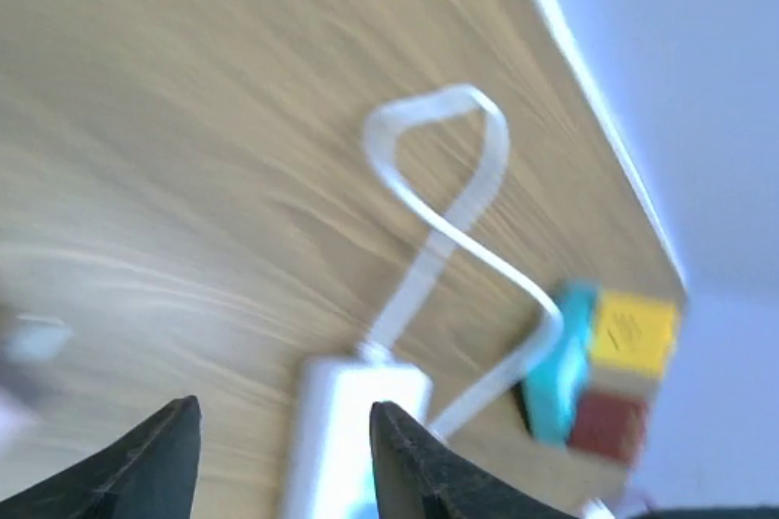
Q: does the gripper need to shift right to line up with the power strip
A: Yep.
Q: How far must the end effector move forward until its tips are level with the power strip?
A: 0.111 m.
